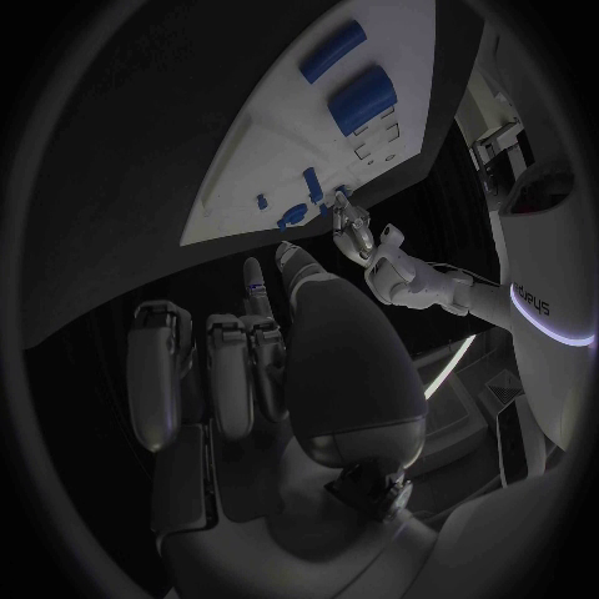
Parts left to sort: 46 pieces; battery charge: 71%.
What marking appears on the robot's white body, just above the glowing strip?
Dark lettering

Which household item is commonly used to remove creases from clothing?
An iron

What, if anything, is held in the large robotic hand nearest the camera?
Nothing visible

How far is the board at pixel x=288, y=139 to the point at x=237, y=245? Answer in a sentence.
The Euclidean distance from the board at pixel x=288, y=139 to the point at x=237, y=245 measures 31.4 centimeters.

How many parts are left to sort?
There are 46 pieces left to sort.

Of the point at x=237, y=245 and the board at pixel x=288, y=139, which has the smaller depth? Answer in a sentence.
Of the point at x=237, y=245 and the board at pixel x=288, y=139, the camera is closer to the board at pixel x=288, y=139.

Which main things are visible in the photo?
Robot hands, a robot body, a table and blue parts

